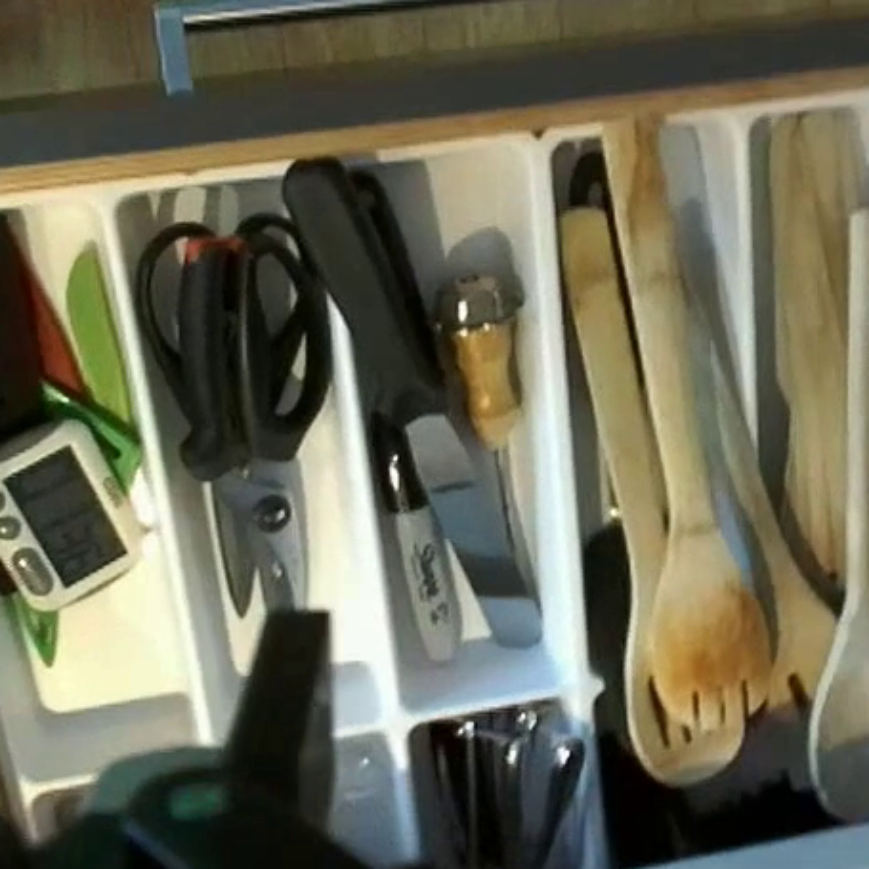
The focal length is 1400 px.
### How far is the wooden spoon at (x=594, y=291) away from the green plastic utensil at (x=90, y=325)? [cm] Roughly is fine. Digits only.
23

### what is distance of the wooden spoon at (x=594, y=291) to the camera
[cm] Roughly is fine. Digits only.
64

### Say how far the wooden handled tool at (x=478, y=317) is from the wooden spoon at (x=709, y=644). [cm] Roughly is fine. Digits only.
19

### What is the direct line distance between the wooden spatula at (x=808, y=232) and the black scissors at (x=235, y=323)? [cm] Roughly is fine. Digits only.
28

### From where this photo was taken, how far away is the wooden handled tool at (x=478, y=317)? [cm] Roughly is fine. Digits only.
64

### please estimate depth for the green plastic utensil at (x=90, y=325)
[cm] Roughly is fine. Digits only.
63

